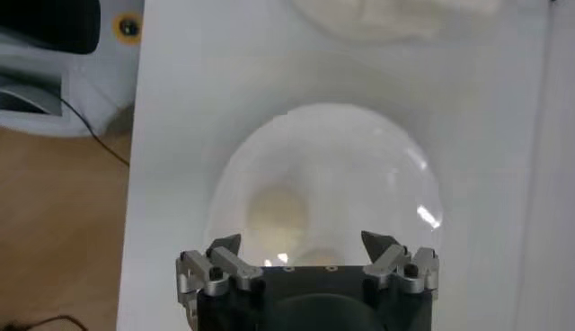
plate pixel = (359, 161)
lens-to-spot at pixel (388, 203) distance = 41.1 cm
